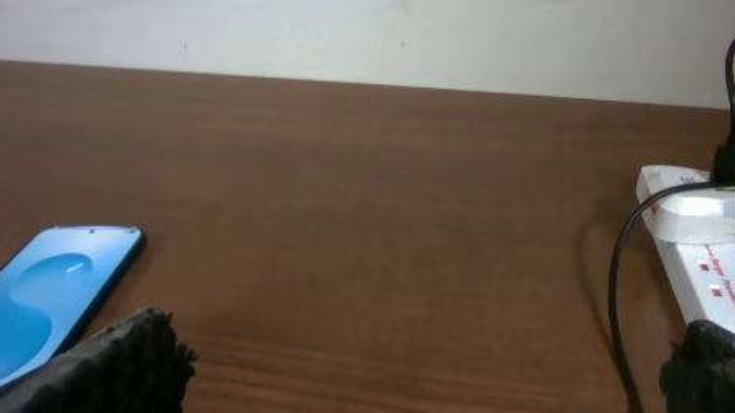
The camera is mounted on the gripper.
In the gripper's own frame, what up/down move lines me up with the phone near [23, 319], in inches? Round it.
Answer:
down 6
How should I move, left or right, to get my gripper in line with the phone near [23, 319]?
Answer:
left
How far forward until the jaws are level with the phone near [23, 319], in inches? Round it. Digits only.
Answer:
6
